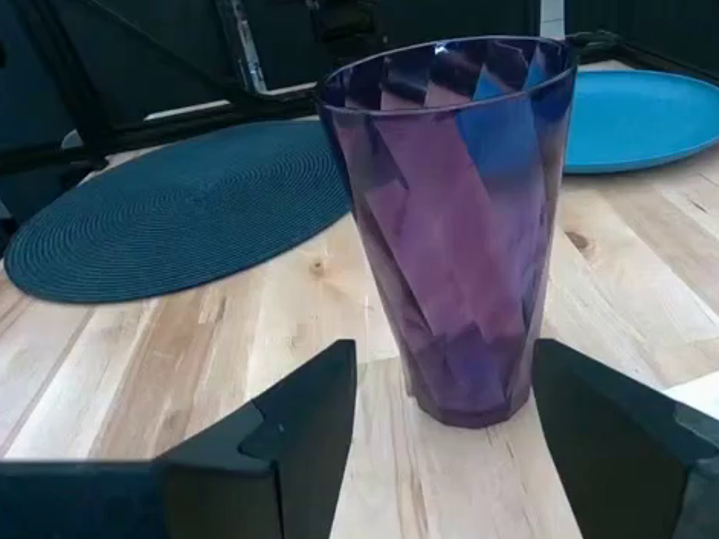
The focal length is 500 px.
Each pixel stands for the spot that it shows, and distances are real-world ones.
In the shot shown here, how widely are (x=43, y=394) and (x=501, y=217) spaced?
11.85 inches

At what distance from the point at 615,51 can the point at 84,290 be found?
2.325 feet

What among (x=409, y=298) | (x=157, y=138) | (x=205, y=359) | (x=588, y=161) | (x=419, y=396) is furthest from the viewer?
(x=157, y=138)

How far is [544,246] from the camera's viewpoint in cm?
17.3

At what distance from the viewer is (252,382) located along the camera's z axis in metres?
0.28

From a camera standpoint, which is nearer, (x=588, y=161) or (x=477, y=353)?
(x=477, y=353)

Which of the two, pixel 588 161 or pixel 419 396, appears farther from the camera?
pixel 588 161

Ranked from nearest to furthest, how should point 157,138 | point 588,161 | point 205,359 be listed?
point 205,359, point 588,161, point 157,138

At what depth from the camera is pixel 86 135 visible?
0.70 metres

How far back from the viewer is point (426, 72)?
7.55 inches

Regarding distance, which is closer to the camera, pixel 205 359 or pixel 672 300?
pixel 672 300

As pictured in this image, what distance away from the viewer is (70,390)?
0.31 m

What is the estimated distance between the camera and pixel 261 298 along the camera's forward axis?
349mm

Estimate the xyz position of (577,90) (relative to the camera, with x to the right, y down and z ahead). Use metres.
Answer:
(0.257, -0.210, 0.563)

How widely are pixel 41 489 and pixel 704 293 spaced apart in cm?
31.8

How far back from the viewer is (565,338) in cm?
26.2

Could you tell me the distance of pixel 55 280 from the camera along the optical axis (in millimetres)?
425

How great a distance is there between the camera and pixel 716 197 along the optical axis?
34.1 cm

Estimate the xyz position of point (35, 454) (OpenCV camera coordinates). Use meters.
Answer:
(-0.171, 0.098, 0.273)

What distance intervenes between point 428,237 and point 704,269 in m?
0.23

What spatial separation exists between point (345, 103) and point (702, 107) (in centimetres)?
43.7

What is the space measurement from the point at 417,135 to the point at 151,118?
73.4 centimetres

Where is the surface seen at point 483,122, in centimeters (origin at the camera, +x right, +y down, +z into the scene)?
(3.4, -4.0, 13.2)
